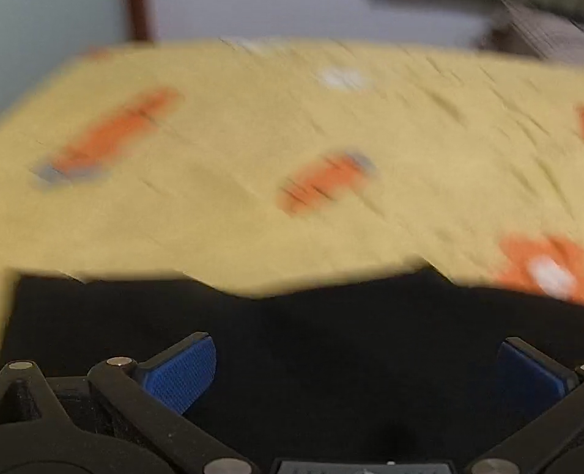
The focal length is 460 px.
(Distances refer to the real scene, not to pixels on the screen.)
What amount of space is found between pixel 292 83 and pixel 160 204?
276 mm

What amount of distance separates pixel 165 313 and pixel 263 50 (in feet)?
1.78

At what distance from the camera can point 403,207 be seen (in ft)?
1.21

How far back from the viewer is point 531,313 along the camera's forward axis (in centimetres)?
24.3

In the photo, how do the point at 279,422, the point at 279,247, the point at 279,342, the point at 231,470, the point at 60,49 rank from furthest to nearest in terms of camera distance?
the point at 60,49 → the point at 279,247 → the point at 279,342 → the point at 279,422 → the point at 231,470

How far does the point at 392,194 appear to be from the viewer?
0.38 m

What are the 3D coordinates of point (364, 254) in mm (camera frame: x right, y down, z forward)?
(53, 13, 330)

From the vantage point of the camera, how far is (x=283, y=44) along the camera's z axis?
2.305 ft

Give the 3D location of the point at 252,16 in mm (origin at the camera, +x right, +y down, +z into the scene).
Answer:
(-144, -691, 1325)

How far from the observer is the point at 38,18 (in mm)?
899

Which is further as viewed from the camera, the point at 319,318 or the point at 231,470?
the point at 319,318

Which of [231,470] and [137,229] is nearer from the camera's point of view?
[231,470]

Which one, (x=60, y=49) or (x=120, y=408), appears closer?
(x=120, y=408)

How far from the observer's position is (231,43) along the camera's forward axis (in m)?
0.71

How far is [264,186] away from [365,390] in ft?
0.71

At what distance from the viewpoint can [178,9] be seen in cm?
133.6

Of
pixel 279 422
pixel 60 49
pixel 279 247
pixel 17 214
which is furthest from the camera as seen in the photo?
pixel 60 49

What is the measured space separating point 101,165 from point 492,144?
40.7 centimetres

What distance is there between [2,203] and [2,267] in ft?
0.35

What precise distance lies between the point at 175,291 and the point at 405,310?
13.9 cm

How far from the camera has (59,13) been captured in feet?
3.22

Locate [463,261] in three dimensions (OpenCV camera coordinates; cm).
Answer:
(12.4, 1.8, 31.6)

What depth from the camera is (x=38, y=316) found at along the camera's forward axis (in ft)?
0.85
